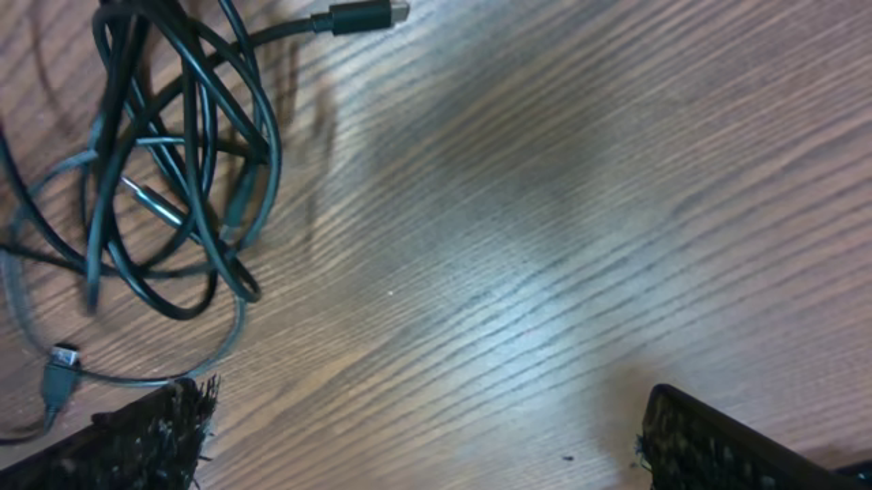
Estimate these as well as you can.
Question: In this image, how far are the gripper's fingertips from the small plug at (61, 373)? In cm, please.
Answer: 28.9 centimeters

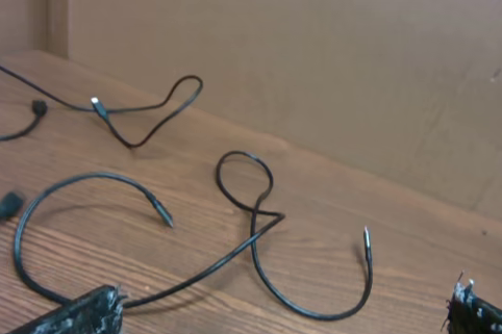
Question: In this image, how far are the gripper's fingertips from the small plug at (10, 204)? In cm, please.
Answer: 32.5 centimeters

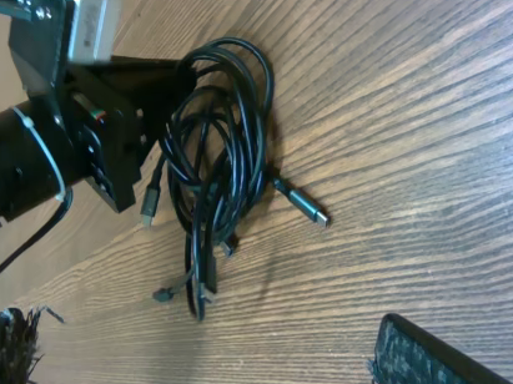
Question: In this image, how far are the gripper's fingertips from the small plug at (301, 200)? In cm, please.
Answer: 15.5 centimeters

